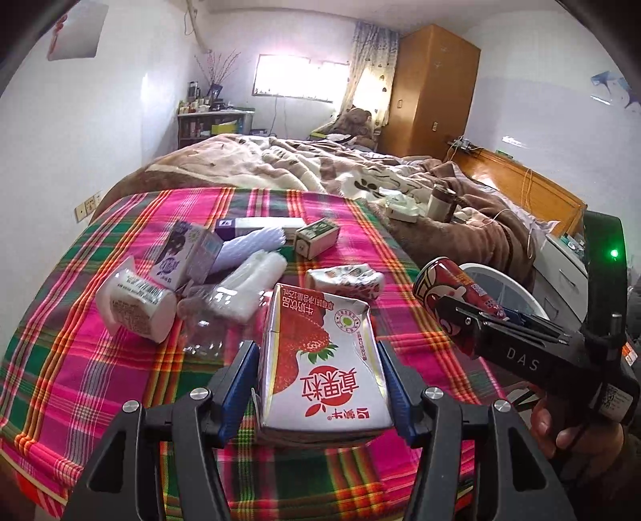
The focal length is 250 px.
The point at x=181, y=438 — depth? Approximately 5.1 cm.
Say the depth of the point at x=426, y=130. Approximately 169.6 cm.
Let me know how far beyond the point at x=196, y=268 the point at x=312, y=148 sits along the viewing direction. Approximately 98.9 cm.
How much farther than the point at x=425, y=330 is the point at x=444, y=155 from the camera? Approximately 157.3 cm.
I'd like the distance from the camera to the point at x=404, y=216. Approximately 67.2 cm.
What distance separates the point at x=196, y=268 from the point at x=181, y=438? Approximately 19.1 cm.
